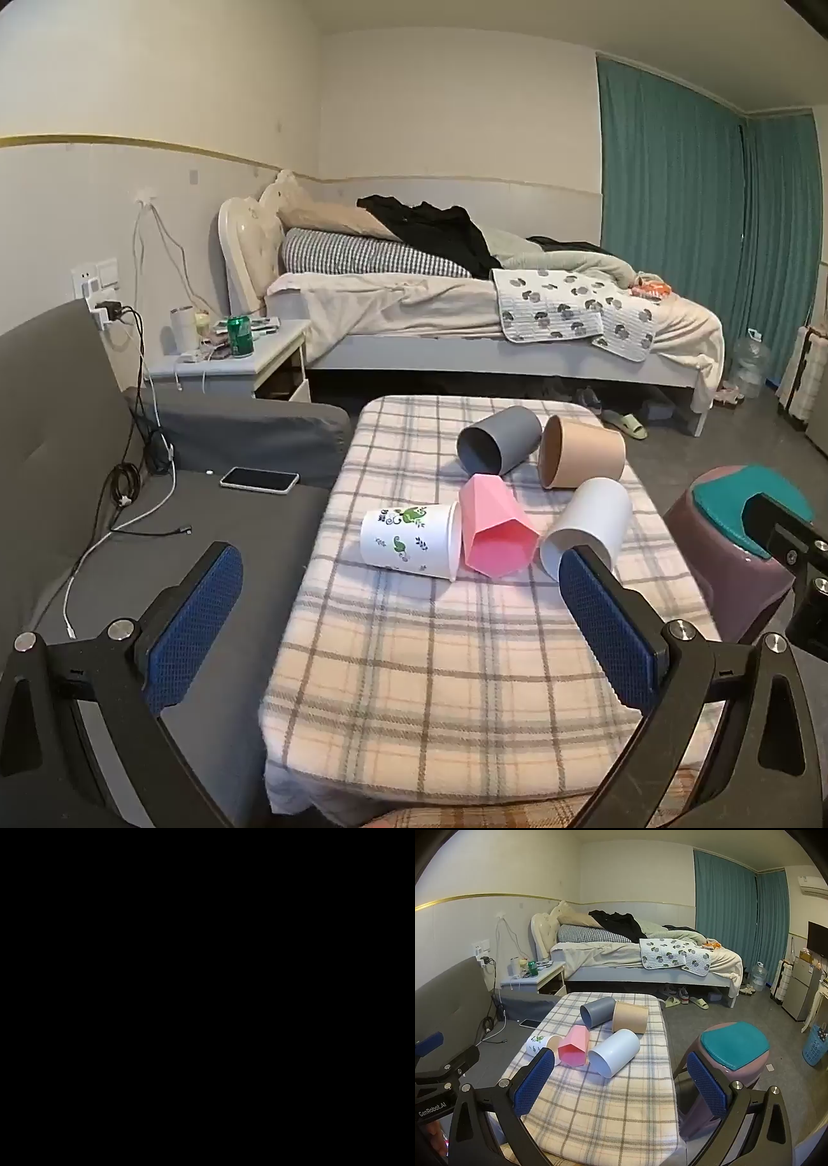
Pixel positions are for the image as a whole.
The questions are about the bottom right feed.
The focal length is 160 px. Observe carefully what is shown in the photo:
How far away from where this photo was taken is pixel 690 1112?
1.455ft

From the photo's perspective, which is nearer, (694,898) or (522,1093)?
(522,1093)

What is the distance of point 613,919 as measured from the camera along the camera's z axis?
1.523 m

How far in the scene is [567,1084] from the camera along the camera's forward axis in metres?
0.291

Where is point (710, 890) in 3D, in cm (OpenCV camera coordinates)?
(165.4, -208.5, 205.9)

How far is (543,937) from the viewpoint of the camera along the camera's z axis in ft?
4.413

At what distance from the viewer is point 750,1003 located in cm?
158.1

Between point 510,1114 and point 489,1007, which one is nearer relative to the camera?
point 510,1114

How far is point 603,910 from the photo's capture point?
8.060 ft

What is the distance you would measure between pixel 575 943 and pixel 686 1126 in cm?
164.0

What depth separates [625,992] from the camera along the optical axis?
5.993 feet

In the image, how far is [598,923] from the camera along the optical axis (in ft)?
4.946

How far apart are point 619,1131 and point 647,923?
2507mm

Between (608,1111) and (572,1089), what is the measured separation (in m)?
0.089

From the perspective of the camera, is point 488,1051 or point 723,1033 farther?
point 488,1051

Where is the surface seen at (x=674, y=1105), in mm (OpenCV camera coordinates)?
(101, 193, 245)

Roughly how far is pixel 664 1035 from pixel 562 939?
1538mm
